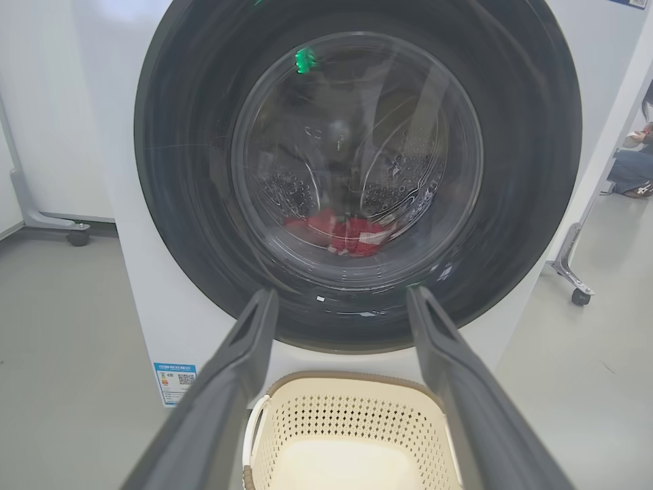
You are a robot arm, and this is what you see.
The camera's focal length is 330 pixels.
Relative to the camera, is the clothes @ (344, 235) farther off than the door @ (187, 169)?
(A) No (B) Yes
(B)
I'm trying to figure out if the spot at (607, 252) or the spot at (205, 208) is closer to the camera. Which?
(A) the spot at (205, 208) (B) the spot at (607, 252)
(A)
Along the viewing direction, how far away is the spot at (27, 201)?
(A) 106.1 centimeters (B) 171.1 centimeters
(A)
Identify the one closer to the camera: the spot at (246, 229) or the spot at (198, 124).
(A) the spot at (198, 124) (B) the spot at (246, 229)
(A)
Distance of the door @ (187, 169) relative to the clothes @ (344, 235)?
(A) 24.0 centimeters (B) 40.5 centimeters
(A)
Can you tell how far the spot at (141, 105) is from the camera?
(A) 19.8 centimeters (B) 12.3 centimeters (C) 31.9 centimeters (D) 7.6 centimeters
(C)
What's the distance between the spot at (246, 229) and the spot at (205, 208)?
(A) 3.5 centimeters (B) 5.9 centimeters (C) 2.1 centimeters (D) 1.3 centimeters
(B)
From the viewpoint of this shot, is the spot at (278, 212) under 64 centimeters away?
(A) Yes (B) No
(A)
